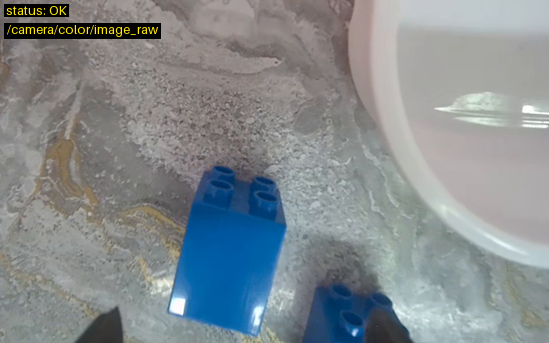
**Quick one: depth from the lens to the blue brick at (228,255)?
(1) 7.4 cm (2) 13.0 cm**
2

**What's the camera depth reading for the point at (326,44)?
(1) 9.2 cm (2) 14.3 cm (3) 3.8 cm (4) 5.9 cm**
2

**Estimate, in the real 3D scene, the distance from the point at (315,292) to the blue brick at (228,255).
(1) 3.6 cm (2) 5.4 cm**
2

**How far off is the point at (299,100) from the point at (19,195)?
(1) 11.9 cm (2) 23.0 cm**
1

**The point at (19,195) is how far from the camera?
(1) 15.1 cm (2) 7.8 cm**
1

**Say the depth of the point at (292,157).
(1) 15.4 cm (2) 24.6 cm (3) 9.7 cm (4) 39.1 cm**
1

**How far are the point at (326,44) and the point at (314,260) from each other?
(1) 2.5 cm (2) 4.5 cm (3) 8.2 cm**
3

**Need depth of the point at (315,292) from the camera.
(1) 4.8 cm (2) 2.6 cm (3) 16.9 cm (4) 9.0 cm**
3

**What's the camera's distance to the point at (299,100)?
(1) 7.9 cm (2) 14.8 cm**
2

